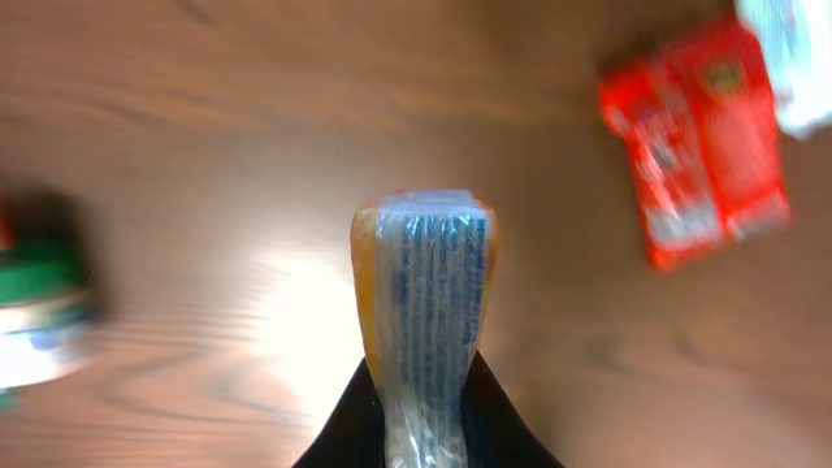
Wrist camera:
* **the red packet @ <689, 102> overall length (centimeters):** 14.9
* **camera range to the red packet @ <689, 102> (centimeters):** 27.7
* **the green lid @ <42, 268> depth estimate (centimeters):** 27.1
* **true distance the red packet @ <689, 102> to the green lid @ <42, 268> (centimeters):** 43.8
